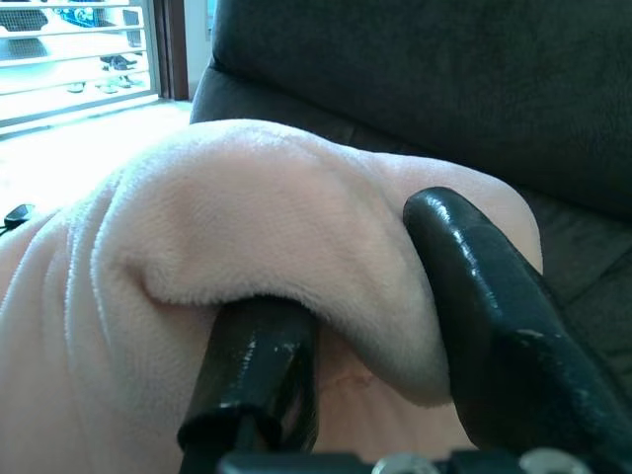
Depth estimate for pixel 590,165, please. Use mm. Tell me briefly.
Around 363 mm.
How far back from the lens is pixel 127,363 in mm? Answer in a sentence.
I'd say 68 mm.
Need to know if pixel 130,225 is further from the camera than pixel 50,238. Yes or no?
No.
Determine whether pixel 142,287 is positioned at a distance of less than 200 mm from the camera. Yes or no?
Yes.
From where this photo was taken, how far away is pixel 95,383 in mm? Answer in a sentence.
It's 76 mm away.
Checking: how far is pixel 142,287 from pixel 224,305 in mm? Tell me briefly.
About 14 mm.
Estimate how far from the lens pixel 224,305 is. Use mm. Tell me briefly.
Close to 62 mm.
